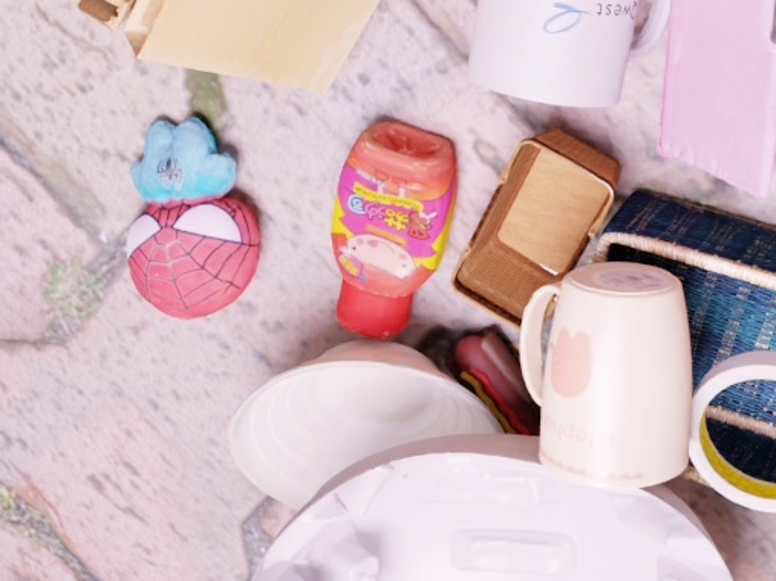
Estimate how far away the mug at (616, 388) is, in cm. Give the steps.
Edge pixels: (606, 261), (606, 487)
Real size ≈ 12.4 cm
Apparent size = 487 - 261 = 226 px
Focal length ≈ 1400 px
Distance = focal length * real size / apparent size = 1400 * 12.4 / 226 = 76.8 cm
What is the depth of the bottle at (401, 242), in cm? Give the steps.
Edge pixels: (406, 123), (364, 337)
Real size ≈ 13.6 cm
Apparent size = sqrt((406 - 364)^2 + (337 - 123)^2) = 218 px
Distance = focal length * real size / apparent size = 1400 * 13.6 / 218 = 87.3 cm
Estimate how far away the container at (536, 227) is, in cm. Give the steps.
Edge pixels: (585, 142), (490, 312)
Real size ≈ 11.5 cm
Apparent size = sqrt((585 - 490)^2 + (312 - 142)^2) = 195 px
Distance = focal length * real size / apparent size = 1400 * 11.5 / 195 = 82.6 cm
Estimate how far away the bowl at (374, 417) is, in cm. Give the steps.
Edge pixels: (234, 464), (456, 380)
Real size ≈ 15.3 cm
Apparent size = sqrt((456 - 234)^2 + (464 - 380)^2) = 237 px
Distance = focal length * real size / apparent size = 1400 * 15.3 / 237 = 90.4 cm
